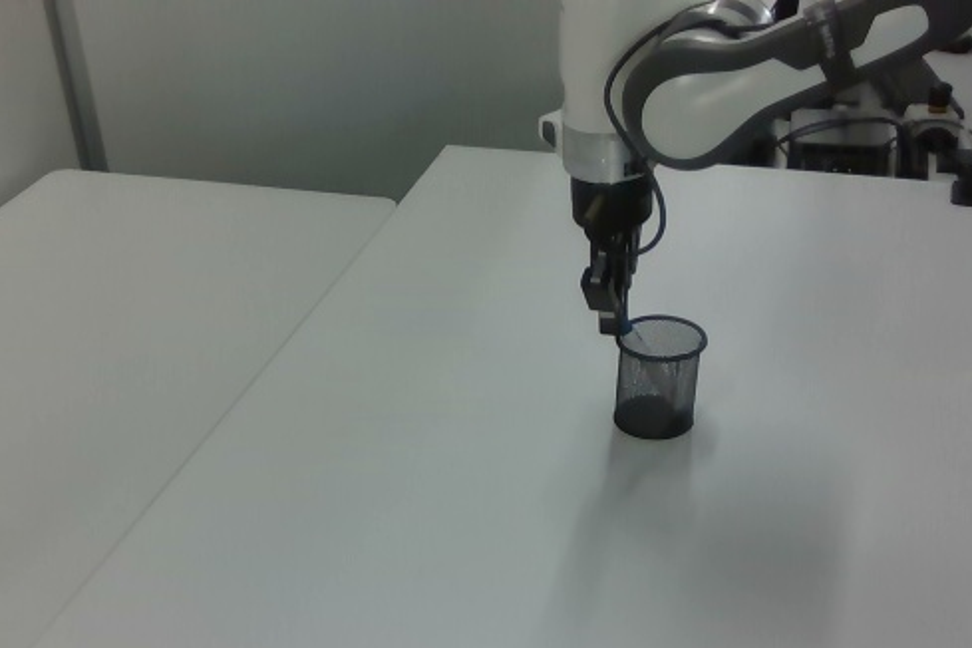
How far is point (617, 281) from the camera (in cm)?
116.4
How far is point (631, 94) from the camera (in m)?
0.946
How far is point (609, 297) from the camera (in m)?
1.138
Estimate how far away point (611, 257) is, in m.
1.127
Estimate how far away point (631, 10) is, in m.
0.980
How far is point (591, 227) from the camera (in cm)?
112.0
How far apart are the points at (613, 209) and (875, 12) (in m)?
0.295
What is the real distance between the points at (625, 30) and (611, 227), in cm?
18.3
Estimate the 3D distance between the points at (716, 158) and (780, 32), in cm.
10.2
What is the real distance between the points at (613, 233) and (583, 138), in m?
0.099
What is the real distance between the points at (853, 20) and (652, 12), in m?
0.180
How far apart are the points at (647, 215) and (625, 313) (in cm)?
12.8
